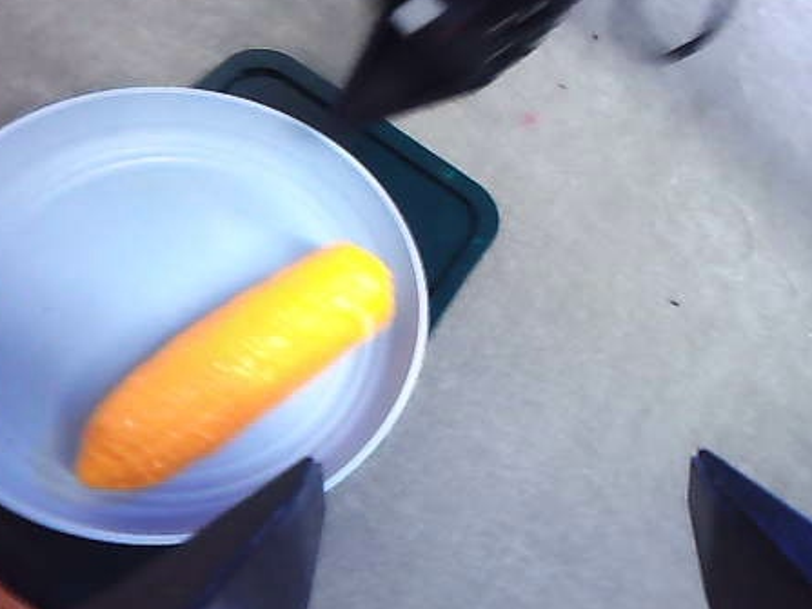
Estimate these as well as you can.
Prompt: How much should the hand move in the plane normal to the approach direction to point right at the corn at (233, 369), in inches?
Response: left: 4in, then down: 3in

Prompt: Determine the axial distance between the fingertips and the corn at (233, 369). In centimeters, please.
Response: about 19cm

